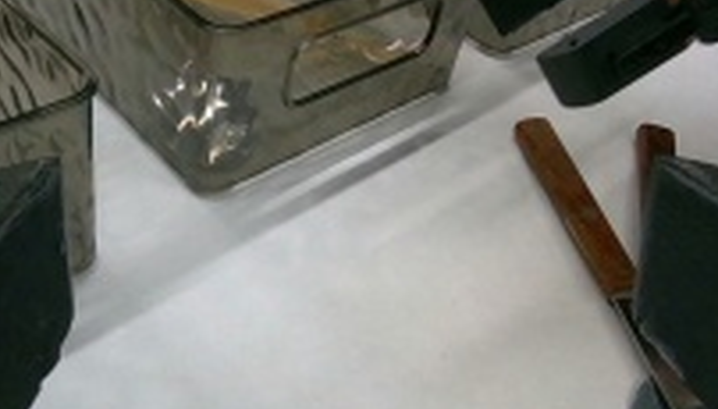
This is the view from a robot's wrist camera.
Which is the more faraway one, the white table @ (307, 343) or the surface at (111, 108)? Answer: surface at (111, 108)
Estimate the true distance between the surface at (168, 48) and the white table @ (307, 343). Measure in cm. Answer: 11.2
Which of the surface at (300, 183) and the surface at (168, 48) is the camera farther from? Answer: surface at (300, 183)
